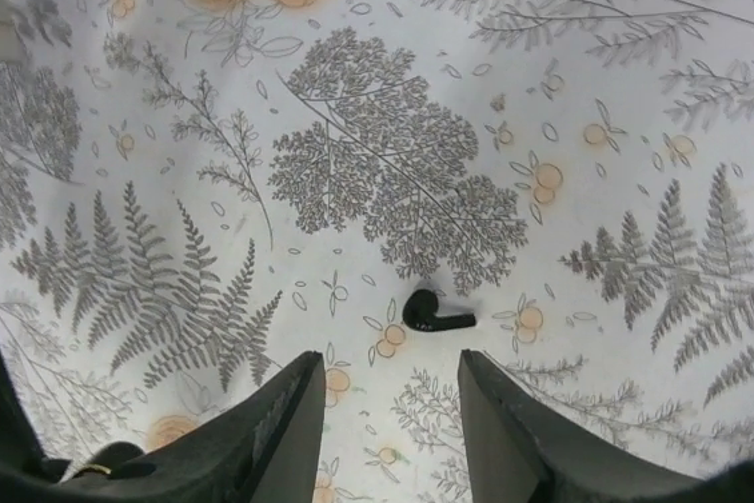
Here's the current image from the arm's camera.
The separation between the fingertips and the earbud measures 4.2 inches.
